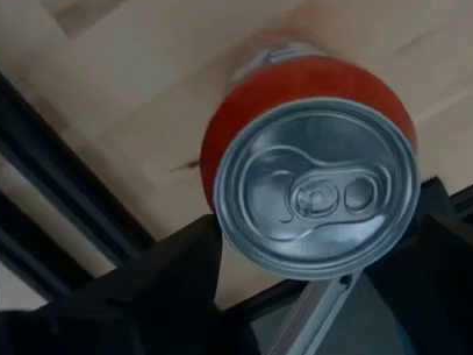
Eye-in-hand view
Q1. How far the fingers are from the can seen at column 308, row 163 in mm?
A1. 24

